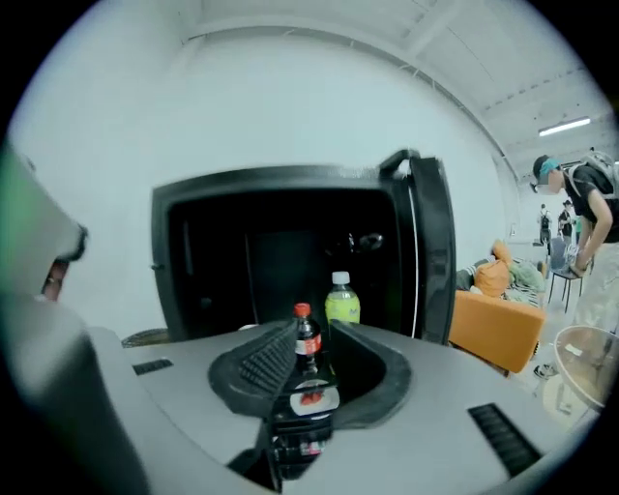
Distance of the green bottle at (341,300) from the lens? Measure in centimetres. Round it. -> The estimated depth of the green bottle at (341,300) from the camera is 24 cm.
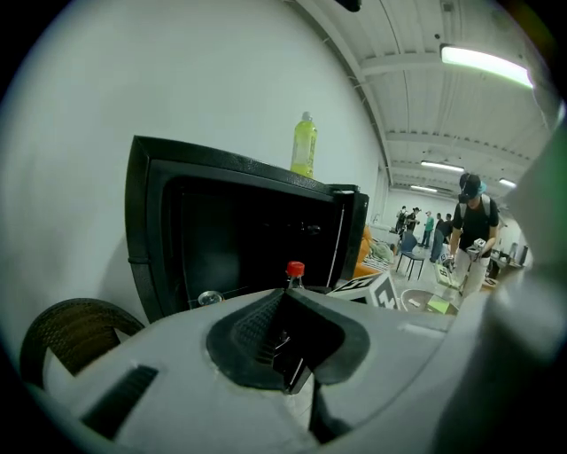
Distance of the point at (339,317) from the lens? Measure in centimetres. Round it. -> The estimated depth of the point at (339,317) from the camera is 6 cm.
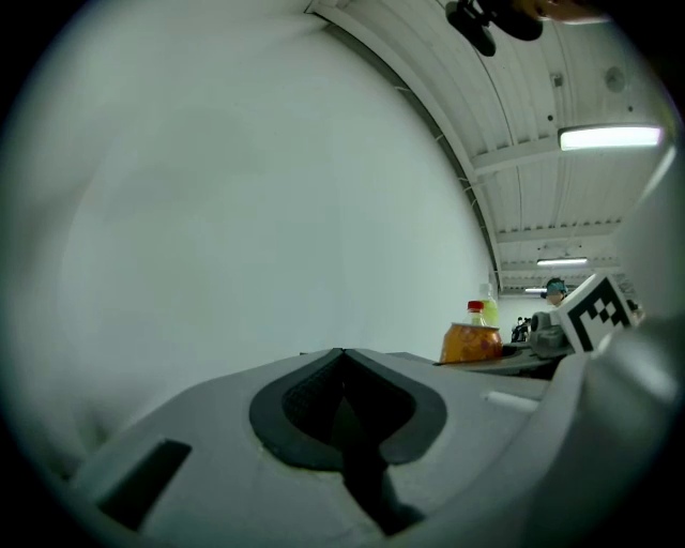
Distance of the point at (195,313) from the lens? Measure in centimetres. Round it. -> The estimated depth of the point at (195,313) from the camera is 23 cm.
